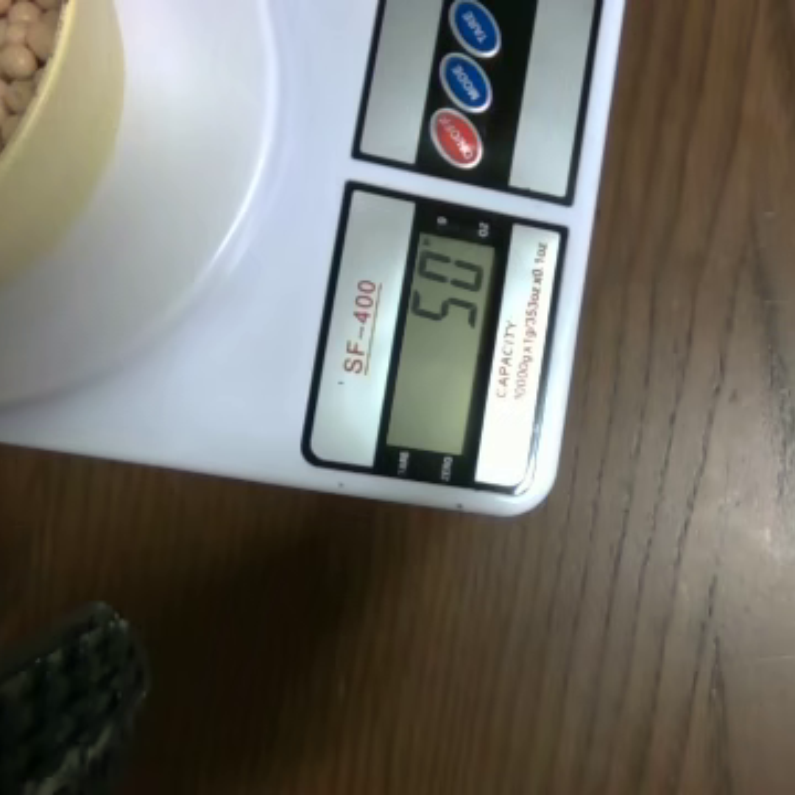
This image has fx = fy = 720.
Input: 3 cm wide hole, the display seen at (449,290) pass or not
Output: Yes.
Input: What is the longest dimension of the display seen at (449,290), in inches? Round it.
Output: 2 in.
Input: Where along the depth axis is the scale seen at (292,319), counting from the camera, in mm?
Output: 167 mm.
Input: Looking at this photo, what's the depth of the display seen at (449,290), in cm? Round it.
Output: 18 cm.
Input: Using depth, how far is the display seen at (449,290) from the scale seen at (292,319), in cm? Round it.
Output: 4 cm.
